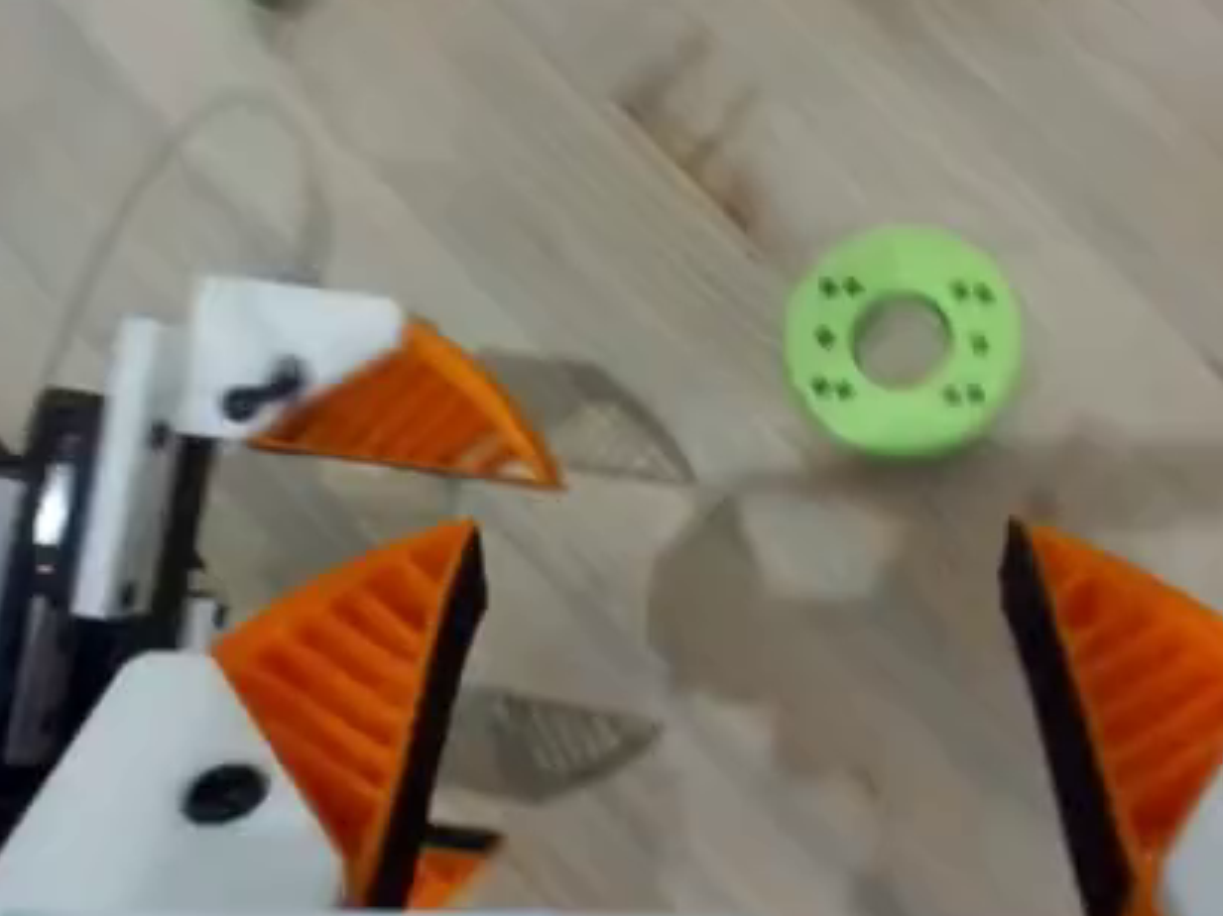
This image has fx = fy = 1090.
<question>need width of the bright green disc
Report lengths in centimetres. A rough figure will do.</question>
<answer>9</answer>
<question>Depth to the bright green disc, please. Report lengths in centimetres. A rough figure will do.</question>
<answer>41</answer>
